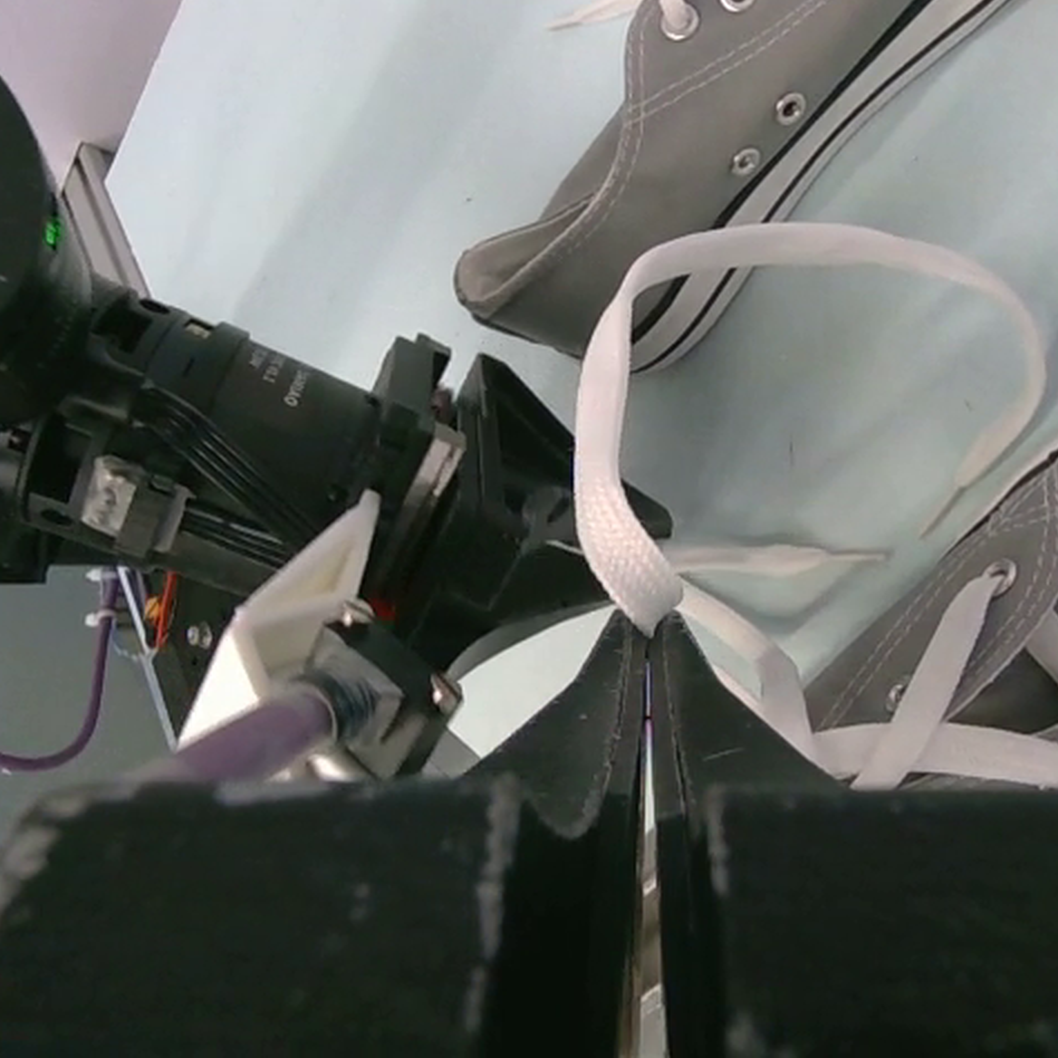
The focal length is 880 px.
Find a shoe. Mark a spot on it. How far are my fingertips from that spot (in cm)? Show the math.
Where the fingertips would meet: pixel (648, 626), depth ≈ 14.9 cm
Shoe: pixel (751, 81), depth ≈ 22.0 cm
Forward = object depth − fingertip depth = 22.0 − 14.9 = 7.1 cm
Right of the fingertips ≈ 2.6 cm
Down from the fingertips ≈ -13.0 cm
Distance = √(forward² + right² + down²) = √(7.1² + 2.6² + (-13.0)²) = 15.0 cm
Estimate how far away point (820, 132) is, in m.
0.242
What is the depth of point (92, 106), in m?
0.581
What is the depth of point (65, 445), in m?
0.178
